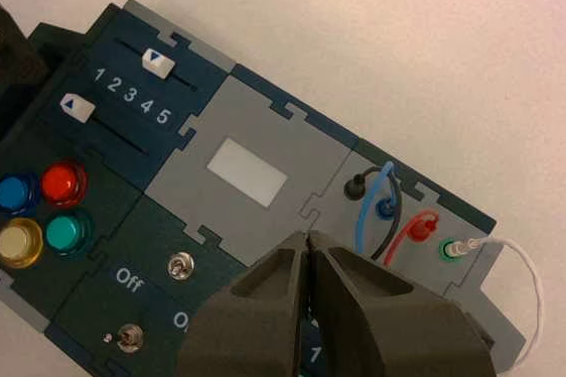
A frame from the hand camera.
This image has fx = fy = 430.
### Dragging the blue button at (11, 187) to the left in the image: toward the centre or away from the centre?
away from the centre

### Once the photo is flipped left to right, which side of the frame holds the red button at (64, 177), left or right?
right

